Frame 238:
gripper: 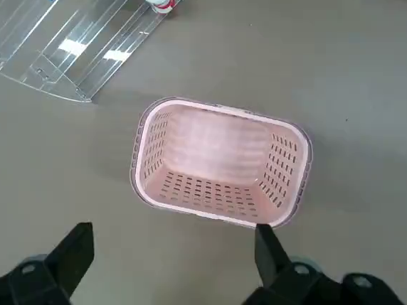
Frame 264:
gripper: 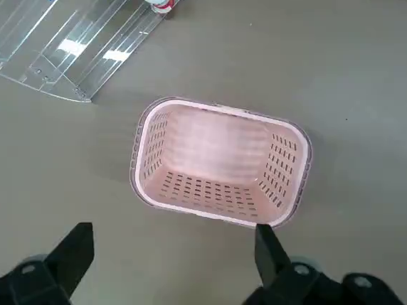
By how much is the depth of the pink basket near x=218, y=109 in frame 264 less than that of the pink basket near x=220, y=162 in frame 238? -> 7.2 in
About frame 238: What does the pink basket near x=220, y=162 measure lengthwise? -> 11.7 in
